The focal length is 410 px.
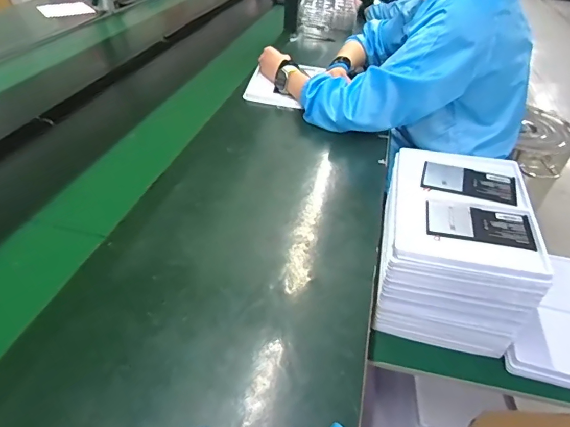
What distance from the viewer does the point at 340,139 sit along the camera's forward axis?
2.933 ft

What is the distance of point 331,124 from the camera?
0.892 meters

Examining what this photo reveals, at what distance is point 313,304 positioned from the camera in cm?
53.5

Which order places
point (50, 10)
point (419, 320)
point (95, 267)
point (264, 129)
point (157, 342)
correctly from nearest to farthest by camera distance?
point (157, 342)
point (95, 267)
point (419, 320)
point (264, 129)
point (50, 10)

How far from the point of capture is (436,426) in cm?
86.7

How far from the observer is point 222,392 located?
1.431ft

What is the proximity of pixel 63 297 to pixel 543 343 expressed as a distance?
0.803 m

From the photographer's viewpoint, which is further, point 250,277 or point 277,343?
point 250,277

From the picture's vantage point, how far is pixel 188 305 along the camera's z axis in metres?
0.519

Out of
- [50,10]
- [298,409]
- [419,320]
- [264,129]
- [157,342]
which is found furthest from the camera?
[50,10]

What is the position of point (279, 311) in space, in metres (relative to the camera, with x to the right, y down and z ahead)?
(-0.007, 0.126, 0.519)

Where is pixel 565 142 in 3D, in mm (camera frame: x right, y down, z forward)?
(994, -251, 1449)

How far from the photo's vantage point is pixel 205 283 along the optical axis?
1.809ft

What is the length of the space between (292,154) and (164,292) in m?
0.424

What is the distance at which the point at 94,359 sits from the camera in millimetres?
454

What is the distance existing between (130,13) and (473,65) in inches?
51.46

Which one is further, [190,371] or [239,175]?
[239,175]

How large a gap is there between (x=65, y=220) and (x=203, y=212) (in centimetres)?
24.9

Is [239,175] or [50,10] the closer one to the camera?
[239,175]

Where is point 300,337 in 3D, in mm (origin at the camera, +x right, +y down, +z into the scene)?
(19, 151, 491)

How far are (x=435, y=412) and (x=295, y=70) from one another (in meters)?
0.846

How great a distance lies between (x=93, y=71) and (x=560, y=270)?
172.3cm

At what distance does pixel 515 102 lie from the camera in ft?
2.953
